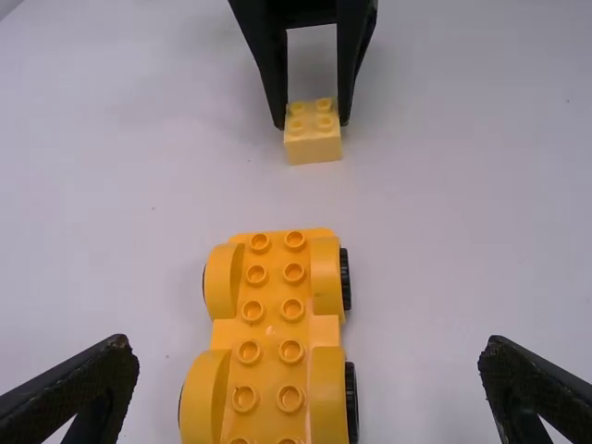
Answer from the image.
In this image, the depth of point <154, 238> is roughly 20.1 centimetres.
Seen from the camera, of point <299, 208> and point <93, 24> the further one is point <93, 24>.
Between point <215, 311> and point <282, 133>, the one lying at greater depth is point <282, 133>.
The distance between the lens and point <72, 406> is 7.1 centimetres.
